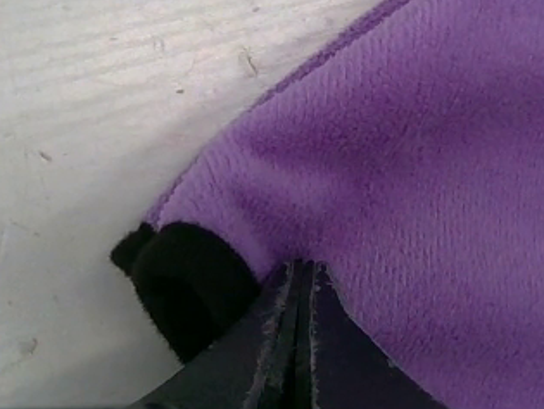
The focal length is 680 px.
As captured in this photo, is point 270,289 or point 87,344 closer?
point 270,289

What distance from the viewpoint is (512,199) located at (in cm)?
16.3

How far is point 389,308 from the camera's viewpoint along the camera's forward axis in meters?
0.154

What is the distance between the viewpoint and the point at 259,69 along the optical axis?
0.525 feet

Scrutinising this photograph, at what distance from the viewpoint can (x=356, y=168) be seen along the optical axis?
152 millimetres

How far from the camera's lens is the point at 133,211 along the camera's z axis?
6.06 inches

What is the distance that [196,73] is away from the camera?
0.156 metres

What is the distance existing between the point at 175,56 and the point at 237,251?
4.7 cm

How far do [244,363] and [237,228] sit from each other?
5.4 cm

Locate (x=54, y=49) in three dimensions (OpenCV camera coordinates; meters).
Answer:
(-0.046, -0.034, 0.148)

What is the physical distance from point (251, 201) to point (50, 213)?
4.3 cm

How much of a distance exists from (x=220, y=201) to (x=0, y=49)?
2.20 inches

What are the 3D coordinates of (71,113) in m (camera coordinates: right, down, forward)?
(-0.043, -0.020, 0.150)

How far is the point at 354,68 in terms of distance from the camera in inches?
5.86

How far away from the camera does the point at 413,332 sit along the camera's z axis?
15.5cm

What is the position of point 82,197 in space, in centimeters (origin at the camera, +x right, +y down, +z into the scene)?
(-4.1, -0.2, 15.1)

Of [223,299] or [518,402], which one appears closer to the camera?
[223,299]

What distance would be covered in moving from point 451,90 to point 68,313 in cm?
9.9

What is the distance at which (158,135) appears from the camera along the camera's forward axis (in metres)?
0.155
